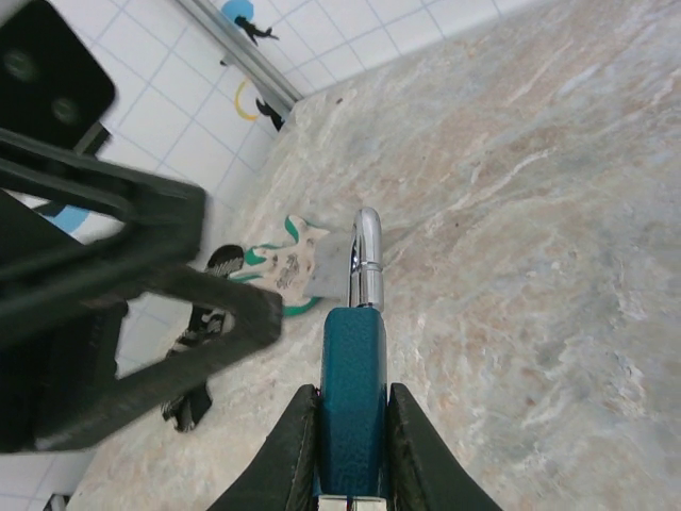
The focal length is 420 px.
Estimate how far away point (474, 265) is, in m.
0.311
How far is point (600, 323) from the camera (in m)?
0.233
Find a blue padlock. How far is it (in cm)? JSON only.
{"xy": [353, 457], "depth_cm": 7.4}
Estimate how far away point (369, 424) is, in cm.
7.6
